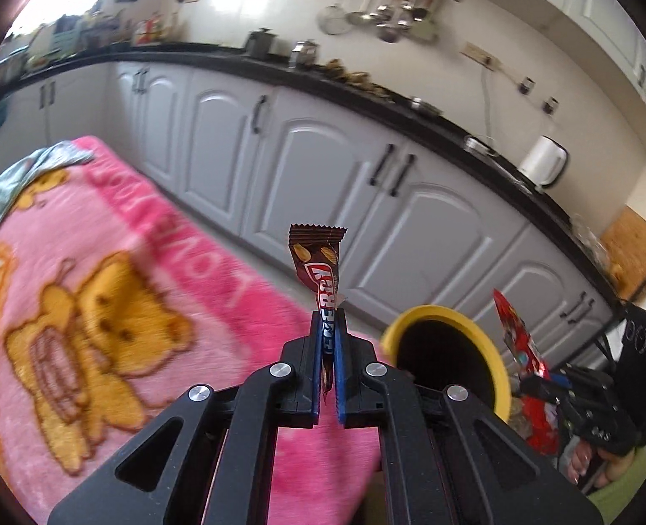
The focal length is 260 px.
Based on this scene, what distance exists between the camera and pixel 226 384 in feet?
0.63

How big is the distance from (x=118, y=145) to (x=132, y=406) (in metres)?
1.61

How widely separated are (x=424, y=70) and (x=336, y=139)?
667mm

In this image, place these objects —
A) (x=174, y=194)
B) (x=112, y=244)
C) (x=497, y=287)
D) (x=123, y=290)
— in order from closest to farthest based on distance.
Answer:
(x=123, y=290)
(x=112, y=244)
(x=497, y=287)
(x=174, y=194)

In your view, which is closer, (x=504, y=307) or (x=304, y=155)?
(x=504, y=307)

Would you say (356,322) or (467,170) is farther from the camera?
(356,322)

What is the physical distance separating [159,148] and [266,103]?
0.65 meters

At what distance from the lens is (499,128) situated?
821mm

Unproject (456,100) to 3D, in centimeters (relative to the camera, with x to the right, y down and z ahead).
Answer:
(57.3, -69.4, 84.3)

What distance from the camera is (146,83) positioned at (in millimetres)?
753

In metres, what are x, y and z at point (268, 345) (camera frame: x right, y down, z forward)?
(-0.051, 0.077, 0.228)

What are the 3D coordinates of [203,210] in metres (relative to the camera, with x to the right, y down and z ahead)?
(-0.509, -0.218, 1.009)

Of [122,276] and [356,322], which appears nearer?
[122,276]

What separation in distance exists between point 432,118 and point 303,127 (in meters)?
0.55

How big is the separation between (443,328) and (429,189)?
358 mm

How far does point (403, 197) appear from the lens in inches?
25.72

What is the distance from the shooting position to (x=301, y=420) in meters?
0.07

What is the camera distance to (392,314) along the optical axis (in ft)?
2.92

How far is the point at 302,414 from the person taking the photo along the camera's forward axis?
0.217 ft

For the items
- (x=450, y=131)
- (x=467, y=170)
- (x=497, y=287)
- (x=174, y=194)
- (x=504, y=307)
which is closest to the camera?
(x=504, y=307)

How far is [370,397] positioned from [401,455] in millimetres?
26

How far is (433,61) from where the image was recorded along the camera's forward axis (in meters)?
0.79

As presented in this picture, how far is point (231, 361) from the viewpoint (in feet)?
0.68
